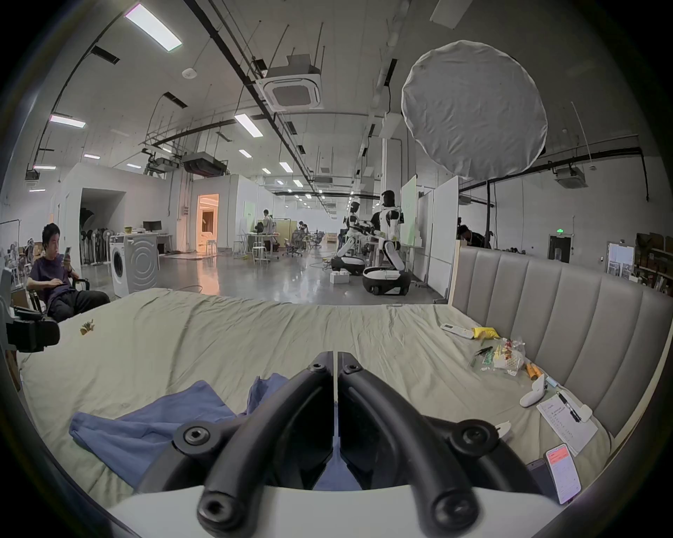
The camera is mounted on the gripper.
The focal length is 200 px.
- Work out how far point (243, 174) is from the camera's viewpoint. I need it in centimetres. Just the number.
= 673.6
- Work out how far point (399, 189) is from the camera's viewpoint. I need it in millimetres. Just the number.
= 5598
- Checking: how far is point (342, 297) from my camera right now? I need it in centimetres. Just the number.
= 283.4
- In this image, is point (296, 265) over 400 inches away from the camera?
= no
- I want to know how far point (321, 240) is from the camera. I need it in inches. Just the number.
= 271.9
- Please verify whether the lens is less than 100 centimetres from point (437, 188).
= no
